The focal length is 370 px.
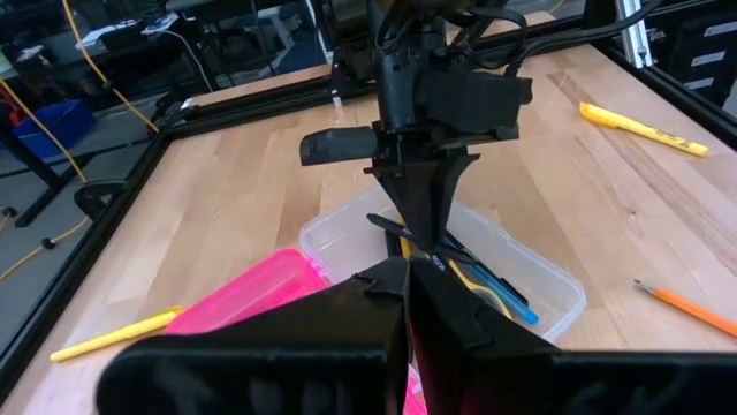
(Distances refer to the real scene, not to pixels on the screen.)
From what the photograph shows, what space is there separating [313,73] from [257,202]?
0.36 meters

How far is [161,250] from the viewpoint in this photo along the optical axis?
0.44 m

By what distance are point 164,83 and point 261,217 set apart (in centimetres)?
336.7

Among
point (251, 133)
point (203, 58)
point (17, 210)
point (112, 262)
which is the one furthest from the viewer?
point (17, 210)

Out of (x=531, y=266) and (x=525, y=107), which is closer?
(x=531, y=266)

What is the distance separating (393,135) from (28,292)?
2.47m

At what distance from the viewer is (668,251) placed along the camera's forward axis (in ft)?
0.97

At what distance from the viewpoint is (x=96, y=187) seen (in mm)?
531

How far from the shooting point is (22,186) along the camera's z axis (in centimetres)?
287.4

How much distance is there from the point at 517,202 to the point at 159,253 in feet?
1.34

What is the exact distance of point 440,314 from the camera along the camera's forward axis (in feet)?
0.24

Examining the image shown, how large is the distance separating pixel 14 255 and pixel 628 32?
9.933ft

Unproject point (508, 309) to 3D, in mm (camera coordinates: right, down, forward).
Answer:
(105, 75, 284)

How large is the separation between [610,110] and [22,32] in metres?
4.01

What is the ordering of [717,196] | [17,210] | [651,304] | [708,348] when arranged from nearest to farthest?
[708,348] → [651,304] → [717,196] → [17,210]

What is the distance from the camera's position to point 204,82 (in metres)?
2.05

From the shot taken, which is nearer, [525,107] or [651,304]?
[651,304]

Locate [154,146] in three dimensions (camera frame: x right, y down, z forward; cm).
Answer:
(-36.8, -10.9, 62.8)

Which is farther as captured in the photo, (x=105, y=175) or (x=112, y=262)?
(x=105, y=175)

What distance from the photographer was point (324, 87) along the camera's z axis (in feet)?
2.15

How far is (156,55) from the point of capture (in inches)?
72.29

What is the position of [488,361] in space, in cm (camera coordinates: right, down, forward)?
(1.7, 2.2, 5.3)

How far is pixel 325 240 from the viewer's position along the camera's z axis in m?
0.37
